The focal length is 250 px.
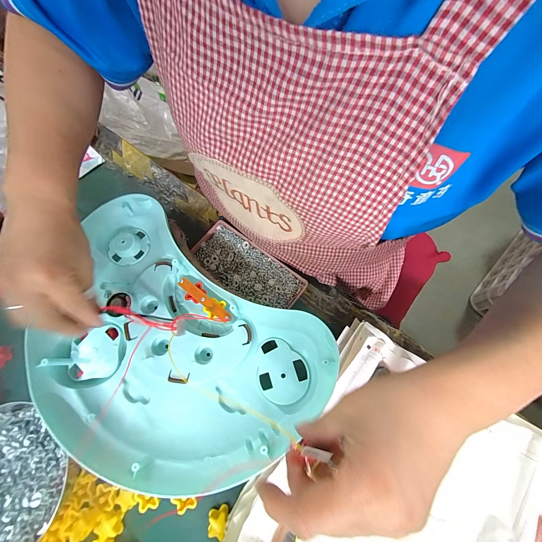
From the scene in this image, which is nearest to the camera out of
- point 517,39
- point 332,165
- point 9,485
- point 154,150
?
point 517,39

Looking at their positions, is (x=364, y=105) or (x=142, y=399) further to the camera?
(x=142, y=399)

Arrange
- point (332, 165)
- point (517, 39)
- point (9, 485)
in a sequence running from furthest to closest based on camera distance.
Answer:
point (9, 485) → point (332, 165) → point (517, 39)

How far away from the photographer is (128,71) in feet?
0.853

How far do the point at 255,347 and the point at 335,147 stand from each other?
20.8 cm

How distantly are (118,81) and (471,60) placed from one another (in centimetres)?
32.3

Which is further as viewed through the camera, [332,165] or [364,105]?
[332,165]

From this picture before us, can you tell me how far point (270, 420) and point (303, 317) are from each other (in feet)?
0.345

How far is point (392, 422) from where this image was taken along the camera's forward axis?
14.2cm

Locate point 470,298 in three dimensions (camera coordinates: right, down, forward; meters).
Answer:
(0.808, 0.110, 1.006)

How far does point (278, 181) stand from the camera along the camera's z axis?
0.192 m

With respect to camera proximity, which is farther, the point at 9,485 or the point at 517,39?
the point at 9,485

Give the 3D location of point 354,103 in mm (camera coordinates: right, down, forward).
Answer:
(45, -91, 135)

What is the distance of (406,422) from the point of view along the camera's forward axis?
0.141 metres

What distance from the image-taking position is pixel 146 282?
30.4 cm

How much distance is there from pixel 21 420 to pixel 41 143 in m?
0.280

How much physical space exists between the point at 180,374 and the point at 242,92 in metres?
0.259

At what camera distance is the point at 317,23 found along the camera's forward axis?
114 mm

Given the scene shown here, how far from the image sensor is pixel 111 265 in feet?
1.045

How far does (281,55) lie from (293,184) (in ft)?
0.242

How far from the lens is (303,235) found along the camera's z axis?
0.780 ft

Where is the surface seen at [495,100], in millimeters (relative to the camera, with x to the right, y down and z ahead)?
(103, -79, 114)

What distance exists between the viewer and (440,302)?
3.463 feet
